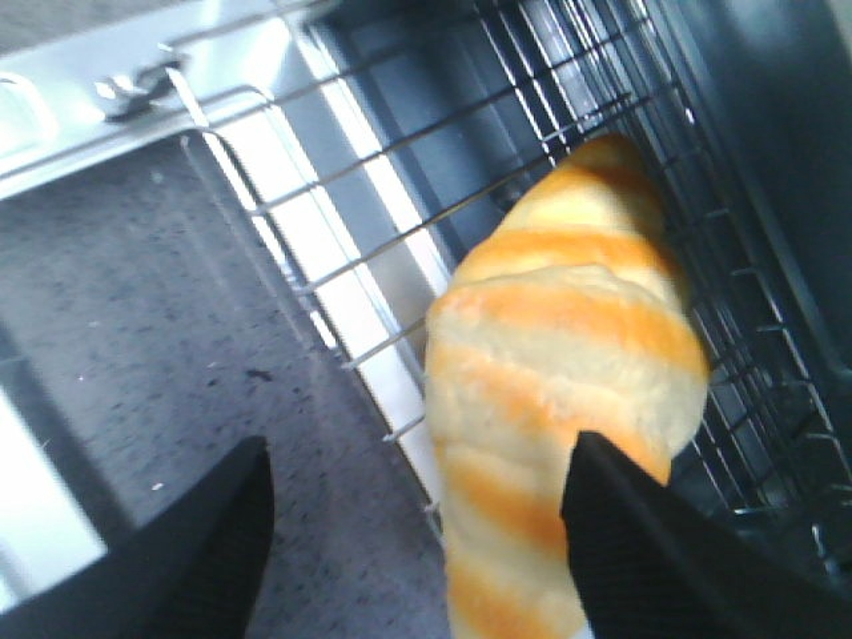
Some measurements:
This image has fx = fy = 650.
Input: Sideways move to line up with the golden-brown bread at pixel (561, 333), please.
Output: About 0.031 meters to the right, I think.
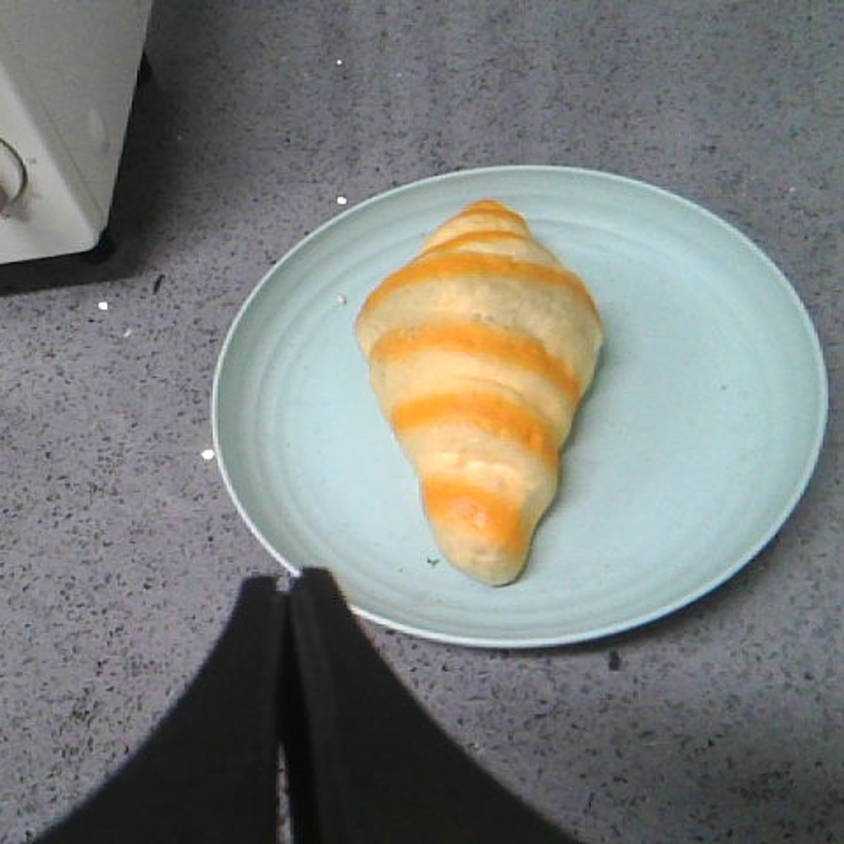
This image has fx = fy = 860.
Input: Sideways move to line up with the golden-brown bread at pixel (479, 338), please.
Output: About 0.061 meters to the right, I think.
